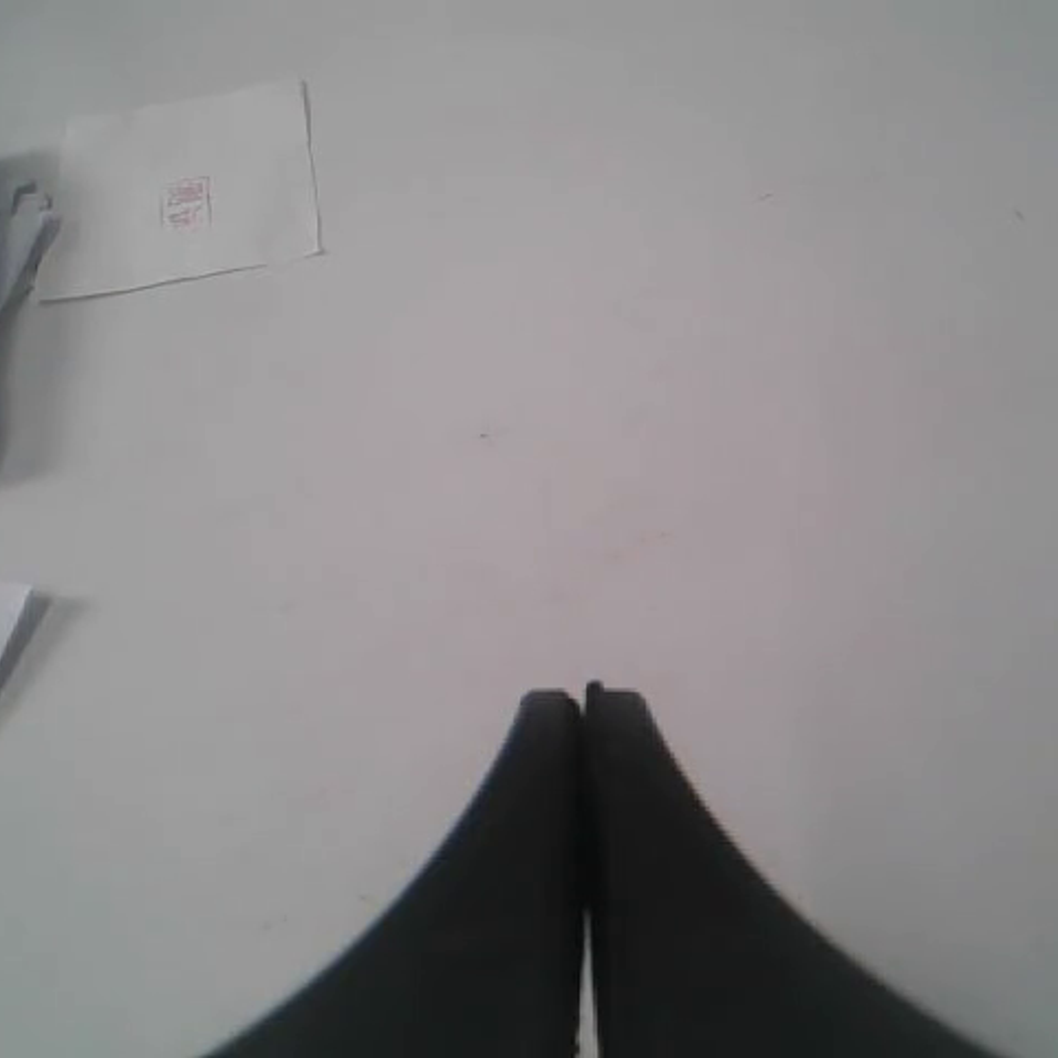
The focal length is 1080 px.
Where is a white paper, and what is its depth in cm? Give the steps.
Position in the image: (195, 188)
Edges: (63, 211), (310, 167)
Apparent size = √((310 - 63)² + (211 - 167)²) = 251 px
True size ≈ 8.4 cm
Depth = focal length · true size / apparent size = 1080 · 8.4 / 251 = 36.1 cm
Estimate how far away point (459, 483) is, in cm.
29.6
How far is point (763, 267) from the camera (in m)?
0.343
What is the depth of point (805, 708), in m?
0.245
